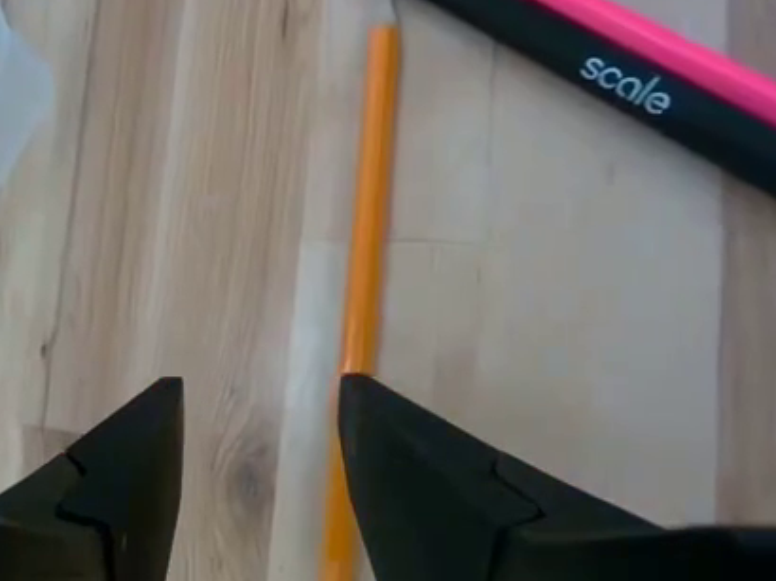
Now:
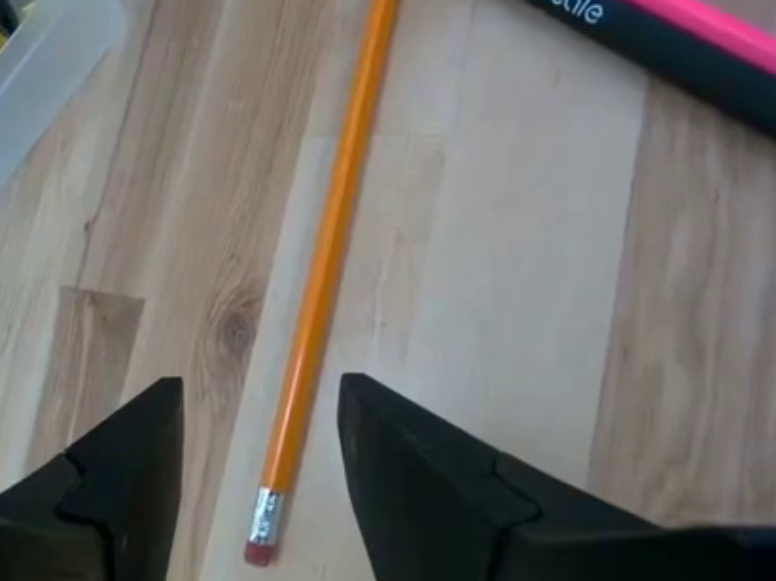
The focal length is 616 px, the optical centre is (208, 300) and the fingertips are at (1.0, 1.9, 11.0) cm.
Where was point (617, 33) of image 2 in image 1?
[688, 126]
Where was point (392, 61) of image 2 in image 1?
[401, 148]
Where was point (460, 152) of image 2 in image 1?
[501, 264]
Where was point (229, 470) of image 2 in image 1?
out of view
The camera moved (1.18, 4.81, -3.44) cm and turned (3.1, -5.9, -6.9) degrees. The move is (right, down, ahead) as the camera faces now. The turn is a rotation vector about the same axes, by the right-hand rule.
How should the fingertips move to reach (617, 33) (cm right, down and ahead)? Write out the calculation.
In image 1: (688, 126)
Lens distortion: small
With the camera's turn undone = (688, 126) rotated by (-3.1, 5.9, 6.9) degrees = (810, 214)
Shift in x = 810 - 617 = 193 px
Pixels from centre = 810 - 208 = 602 px
Depth = (focal length * move right - pixels from centre * move ahead) / shift = (616 * 1.18 - 602 * (-3.44)) / 193 = (726.88 - (-2070.88)) / 193 = 2797.76 / 193 = 14.5 cm
Right of the camera: about 9.8 cm
Down from the camera: about -6.4 cm
From the fingertips = (right, down, depth) - fingertips = (9.8, -6.4, 14.5) - (1.0, 1.9, 11.0) = (8.8, -8.3, 3.5) cm
Between the fingers? no
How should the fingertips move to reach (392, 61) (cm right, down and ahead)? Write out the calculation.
In image 1: (401, 148)
Lens distortion: small
With the camera's turn undone = (401, 148) rotated by (-3.1, 5.9, 6.9) degrees = (486, 206)
Shift in y = 206 - 61 = 145 px
Pixels from centre = 206 - 300 = -94 px
Depth = (focal length * move down - pixels from centre * move ahead) / shift = (616 * 4.81 - (-94) * (-3.44)) / 145 = (2962.96 - 323.36) / 145 = 2639.6 / 145 = 18.2 cm
Right of the camera = (x - centre x) * depth / focal length = (392 - 208) * 18.2 / 616 = 5.4 cm
Down from the camera = (y - centre y) * depth / focal length = (61 - 300) * 18.2 / 616 = -7.1 cm
From the fingertips = (right, down, depth) - fingertips = (5.4, -7.1, 18.2) - (1.0, 1.9, 11.0) = (4.4, -9.0, 7.2) cm
Between the fingers? no
